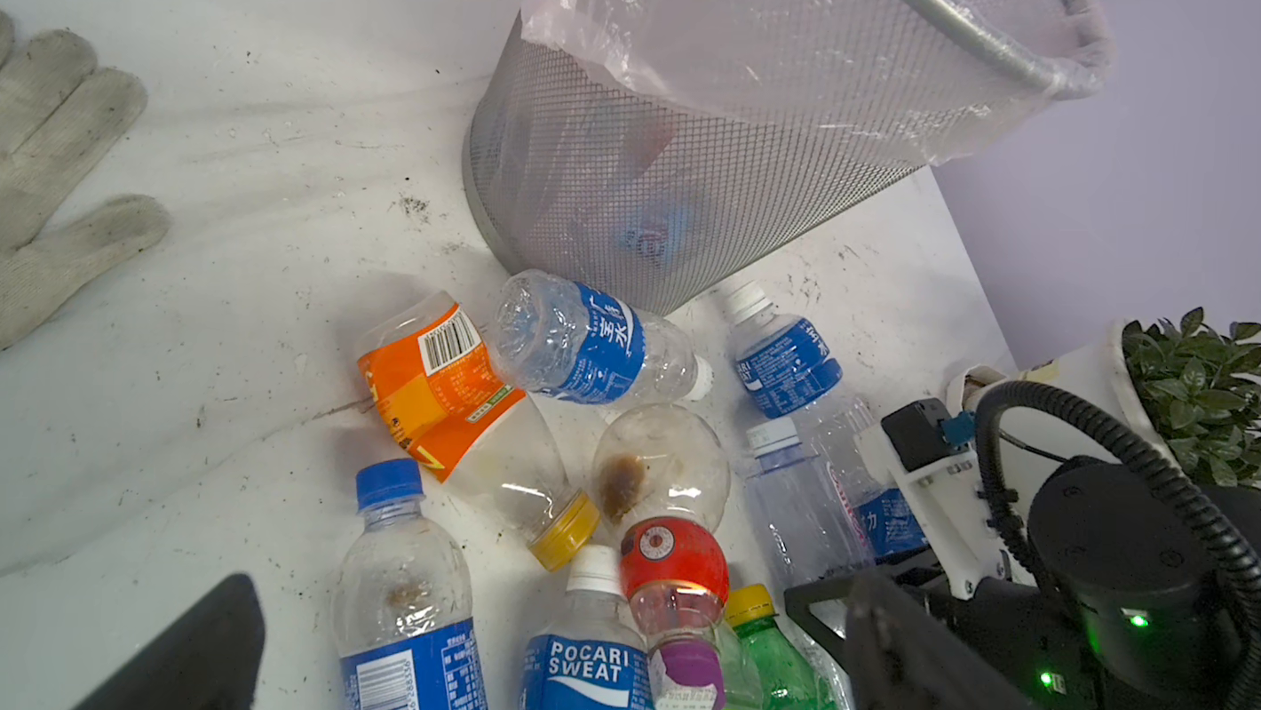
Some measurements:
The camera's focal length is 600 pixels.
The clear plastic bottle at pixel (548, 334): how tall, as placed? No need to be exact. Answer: 8 centimeters
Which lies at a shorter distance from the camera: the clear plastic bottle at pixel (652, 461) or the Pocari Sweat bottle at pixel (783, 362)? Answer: the clear plastic bottle
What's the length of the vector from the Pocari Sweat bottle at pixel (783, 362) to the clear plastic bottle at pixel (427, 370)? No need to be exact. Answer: 26 centimeters
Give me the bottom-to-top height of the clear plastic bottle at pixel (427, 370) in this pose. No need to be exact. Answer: 5 centimeters
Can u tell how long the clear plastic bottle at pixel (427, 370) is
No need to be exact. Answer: 15 centimeters
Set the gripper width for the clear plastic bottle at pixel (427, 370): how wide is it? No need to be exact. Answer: 6 centimeters
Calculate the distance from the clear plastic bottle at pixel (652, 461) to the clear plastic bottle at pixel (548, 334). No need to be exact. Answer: 9 centimeters
